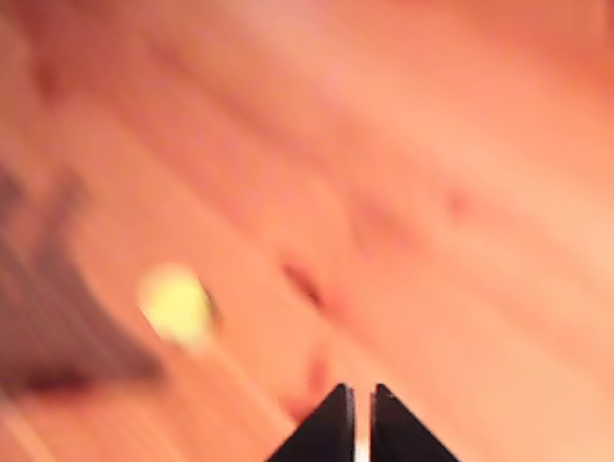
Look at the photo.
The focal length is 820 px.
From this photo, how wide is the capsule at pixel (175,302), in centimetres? 3.3
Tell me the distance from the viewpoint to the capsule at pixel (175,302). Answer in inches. 16.9
